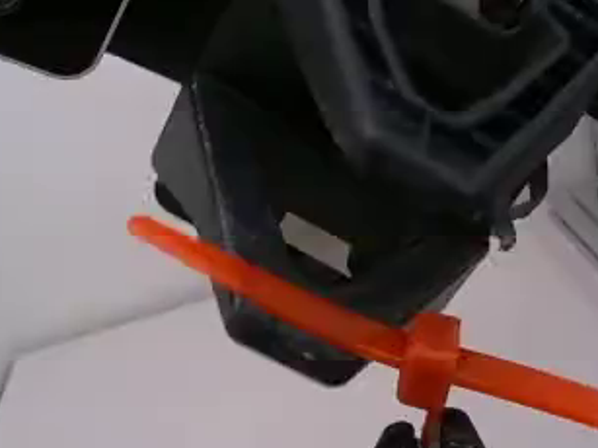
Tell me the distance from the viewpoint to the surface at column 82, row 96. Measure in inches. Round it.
34 inches.
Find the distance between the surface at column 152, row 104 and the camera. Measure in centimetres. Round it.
88 centimetres.
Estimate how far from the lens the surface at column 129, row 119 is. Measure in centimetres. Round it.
88 centimetres.
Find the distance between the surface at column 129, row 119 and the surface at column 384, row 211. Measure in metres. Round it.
0.78 metres.
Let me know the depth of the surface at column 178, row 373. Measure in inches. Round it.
34 inches.
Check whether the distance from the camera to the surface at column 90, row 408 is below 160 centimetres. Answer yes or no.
Yes.
